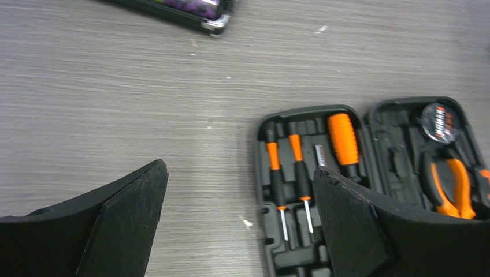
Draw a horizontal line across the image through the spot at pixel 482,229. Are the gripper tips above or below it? above
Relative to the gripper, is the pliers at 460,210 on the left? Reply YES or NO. NO
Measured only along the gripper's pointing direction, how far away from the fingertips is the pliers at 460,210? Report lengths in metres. approximately 0.049 m
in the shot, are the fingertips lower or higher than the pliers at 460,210 higher
